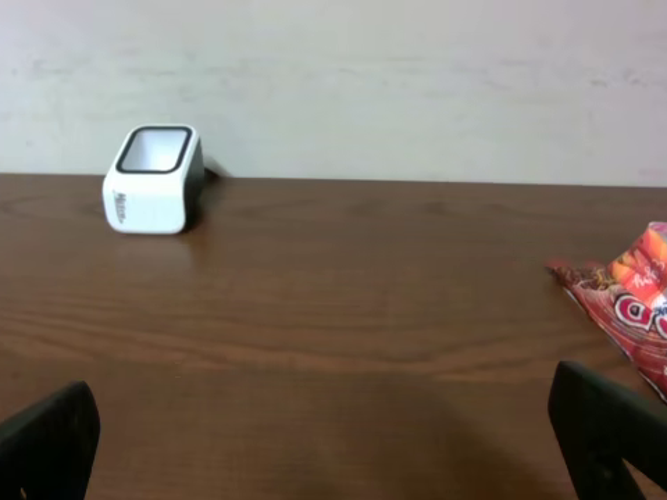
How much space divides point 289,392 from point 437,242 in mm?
244

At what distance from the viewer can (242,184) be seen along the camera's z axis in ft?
1.963

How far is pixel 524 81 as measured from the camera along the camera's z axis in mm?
524

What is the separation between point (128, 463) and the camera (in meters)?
0.258

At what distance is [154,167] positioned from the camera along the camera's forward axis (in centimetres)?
47.3

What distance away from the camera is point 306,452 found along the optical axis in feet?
0.885

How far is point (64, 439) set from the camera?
78mm

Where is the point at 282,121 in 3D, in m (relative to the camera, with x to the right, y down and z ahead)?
(-0.064, -0.161, 0.563)

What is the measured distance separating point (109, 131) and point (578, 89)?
582 millimetres

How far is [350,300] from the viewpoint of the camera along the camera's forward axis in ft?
1.291

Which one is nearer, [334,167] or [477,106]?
[477,106]

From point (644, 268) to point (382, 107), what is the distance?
0.323m

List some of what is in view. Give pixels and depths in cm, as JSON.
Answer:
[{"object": "red packet", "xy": [666, 328], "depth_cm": 32.4}, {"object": "scanner", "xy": [152, 179], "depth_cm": 44.6}]

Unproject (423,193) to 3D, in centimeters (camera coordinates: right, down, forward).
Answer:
(11.3, -7.2, 57.9)

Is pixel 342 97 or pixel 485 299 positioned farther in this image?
pixel 342 97

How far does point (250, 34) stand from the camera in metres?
0.511

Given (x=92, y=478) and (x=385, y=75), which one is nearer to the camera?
(x=92, y=478)
